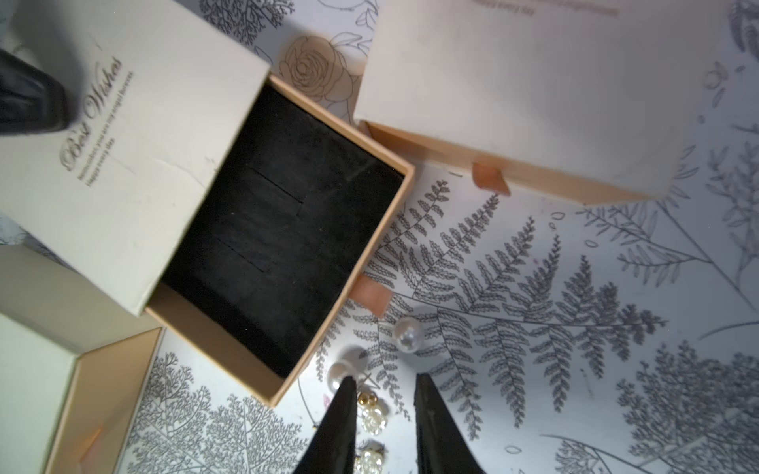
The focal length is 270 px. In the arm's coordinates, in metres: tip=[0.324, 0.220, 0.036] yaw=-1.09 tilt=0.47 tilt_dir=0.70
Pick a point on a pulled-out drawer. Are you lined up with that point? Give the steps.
Pulled-out drawer: at (282, 229)
Where the gripper would land: (390, 361)
Error right in the image ≈ -0.039 m
Error up in the image ≈ 0.053 m
Image right, in the arm's axes = (cos(yaw), sin(yaw)) = (cos(-1.09), sin(-1.09)) = (0.462, -0.887)
Image up, in the arm's axes = (-sin(yaw), cos(yaw)) = (0.887, 0.462)
Move = error right · image right + error up · image up = -0.039 · (0.462, -0.887) + 0.053 · (0.887, 0.462) = (0.029, 0.059) m
Goal = tip + move = (0.324, 0.220) + (0.029, 0.059) = (0.353, 0.279) m
Length of the move = √(0.029² + 0.059²) = 0.066 m
Lined up (within 0.02 m)? 0.066 ≥ 0.02, so no
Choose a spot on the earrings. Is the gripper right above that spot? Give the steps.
Earrings: at (373, 417)
Where the gripper would land: (390, 361)
Error right in the image ≈ -0.007 m
Error up in the image ≈ -0.024 m
Image right, in the arm's axes = (cos(yaw), sin(yaw)) = (cos(-1.09), sin(-1.09)) = (0.462, -0.887)
Image up, in the arm's axes = (-sin(yaw), cos(yaw)) = (0.887, 0.462)
Move = error right · image right + error up · image up = -0.007 · (0.462, -0.887) + (-0.024) · (0.887, 0.462) = (-0.025, -0.005) m
Goal = tip + move = (0.324, 0.220) + (-0.025, -0.005) = (0.299, 0.215) m
Length of the move = √((-0.025)² + (-0.005)²) = 0.025 m
Lined up (within 0.02 m)? 0.025 ≥ 0.02, so no
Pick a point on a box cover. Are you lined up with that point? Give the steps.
Box cover: at (136, 143)
Where the gripper would land: (390, 361)
Error right in the image ≈ -0.084 m
Error up in the image ≈ 0.080 m
Image right, in the arm's axes = (cos(yaw), sin(yaw)) = (cos(-1.09), sin(-1.09)) = (0.462, -0.887)
Image up, in the arm's axes = (-sin(yaw), cos(yaw)) = (0.887, 0.462)
Move = error right · image right + error up · image up = -0.084 · (0.462, -0.887) + 0.080 · (0.887, 0.462) = (0.032, 0.111) m
Goal = tip + move = (0.324, 0.220) + (0.032, 0.111) = (0.356, 0.331) m
Length of the move = √(0.032² + 0.111²) = 0.116 m
Lined up (within 0.02 m)? 0.116 ≥ 0.02, so no
